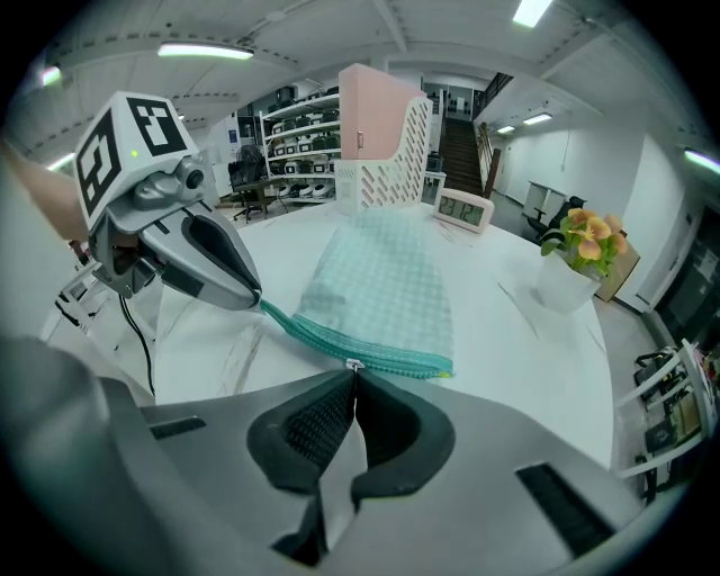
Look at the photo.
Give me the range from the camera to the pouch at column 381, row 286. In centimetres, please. around 15.0 centimetres
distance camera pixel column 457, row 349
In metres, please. around 0.133 metres
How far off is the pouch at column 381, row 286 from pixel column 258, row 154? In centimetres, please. around 489.9 centimetres
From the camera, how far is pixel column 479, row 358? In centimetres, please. around 12.5 centimetres
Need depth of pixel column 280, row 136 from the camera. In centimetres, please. around 239.2 centimetres
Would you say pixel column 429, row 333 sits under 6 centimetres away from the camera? no
